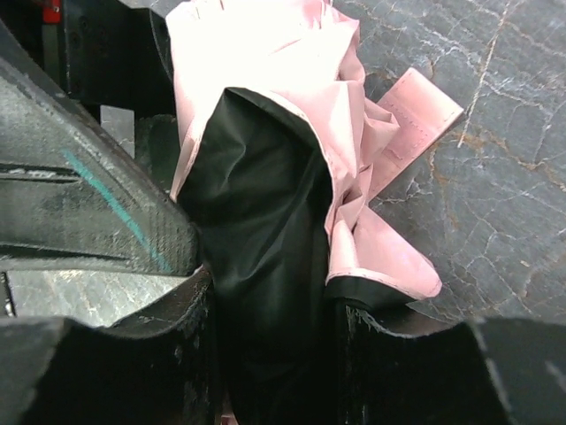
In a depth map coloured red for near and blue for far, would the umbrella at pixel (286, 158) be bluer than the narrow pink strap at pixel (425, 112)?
No.
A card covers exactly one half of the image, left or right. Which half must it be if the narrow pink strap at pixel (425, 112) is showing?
Left.
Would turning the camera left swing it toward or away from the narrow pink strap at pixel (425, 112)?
Away from.
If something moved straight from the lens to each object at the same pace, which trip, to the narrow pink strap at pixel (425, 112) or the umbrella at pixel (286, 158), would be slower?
The narrow pink strap.
